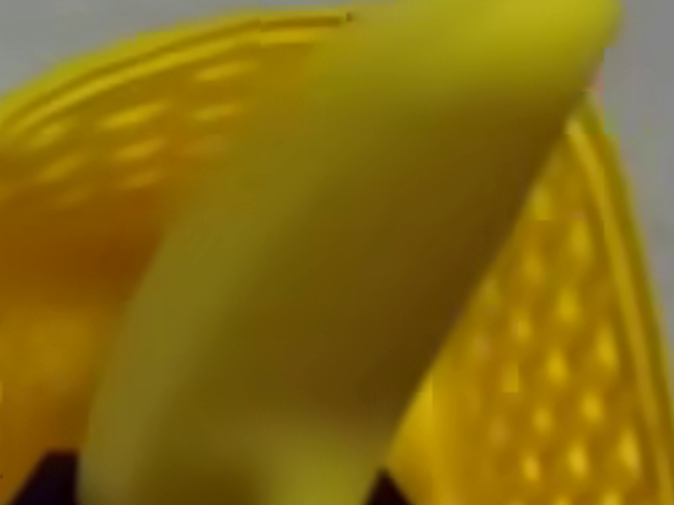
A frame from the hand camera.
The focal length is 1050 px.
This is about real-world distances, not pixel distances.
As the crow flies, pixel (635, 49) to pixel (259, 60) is 18.8 cm.
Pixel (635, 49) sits 38.9 cm from the camera.
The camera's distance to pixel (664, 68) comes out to 38.9 cm.
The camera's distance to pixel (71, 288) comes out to 30.5 cm.
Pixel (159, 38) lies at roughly 24.2 cm from the camera.
